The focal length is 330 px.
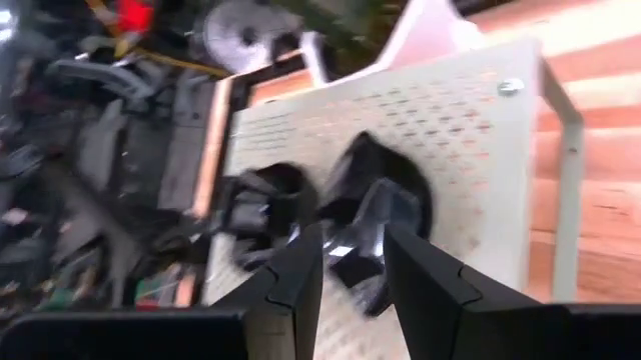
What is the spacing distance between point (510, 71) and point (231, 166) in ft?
0.975

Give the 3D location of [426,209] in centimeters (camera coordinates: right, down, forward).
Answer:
(5.2, 1.5, 16.7)

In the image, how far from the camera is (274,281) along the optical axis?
0.066 meters

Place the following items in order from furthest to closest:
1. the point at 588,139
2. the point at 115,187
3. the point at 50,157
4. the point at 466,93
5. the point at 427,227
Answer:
the point at 115,187 → the point at 50,157 → the point at 588,139 → the point at 466,93 → the point at 427,227

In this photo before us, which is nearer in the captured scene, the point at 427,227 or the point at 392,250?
the point at 392,250

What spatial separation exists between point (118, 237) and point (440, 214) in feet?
1.971

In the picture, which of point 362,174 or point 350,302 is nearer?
point 362,174

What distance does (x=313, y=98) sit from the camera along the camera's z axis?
29.1 cm

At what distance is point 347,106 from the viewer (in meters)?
0.258

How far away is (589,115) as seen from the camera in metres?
0.267

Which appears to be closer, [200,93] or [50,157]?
[50,157]

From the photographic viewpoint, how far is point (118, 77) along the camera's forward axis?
104.39 inches

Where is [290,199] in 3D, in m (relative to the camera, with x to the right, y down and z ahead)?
(-0.030, 0.017, 0.281)

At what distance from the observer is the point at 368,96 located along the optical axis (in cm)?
24.4

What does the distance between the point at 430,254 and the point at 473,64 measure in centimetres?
15.0

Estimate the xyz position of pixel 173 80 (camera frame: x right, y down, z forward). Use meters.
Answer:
(-1.347, -0.877, 2.849)

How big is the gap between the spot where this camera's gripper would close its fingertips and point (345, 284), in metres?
0.093

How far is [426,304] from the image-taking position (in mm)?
72

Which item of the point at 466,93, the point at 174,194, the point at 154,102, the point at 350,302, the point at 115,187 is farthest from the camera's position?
the point at 174,194

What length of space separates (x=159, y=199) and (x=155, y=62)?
4.217 feet

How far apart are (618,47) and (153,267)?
26.97 inches

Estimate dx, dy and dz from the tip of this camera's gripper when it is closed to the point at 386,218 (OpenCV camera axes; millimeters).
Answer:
(23, 3, 71)

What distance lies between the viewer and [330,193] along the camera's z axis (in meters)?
0.212

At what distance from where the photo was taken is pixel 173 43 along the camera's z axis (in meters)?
2.381

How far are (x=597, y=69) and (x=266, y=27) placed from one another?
1.965 meters

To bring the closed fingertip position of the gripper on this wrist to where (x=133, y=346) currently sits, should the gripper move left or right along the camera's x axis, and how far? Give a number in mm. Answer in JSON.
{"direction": "left", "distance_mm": 32}

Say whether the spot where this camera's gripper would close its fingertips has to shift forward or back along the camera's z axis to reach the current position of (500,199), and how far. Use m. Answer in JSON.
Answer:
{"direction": "forward", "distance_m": 0.056}
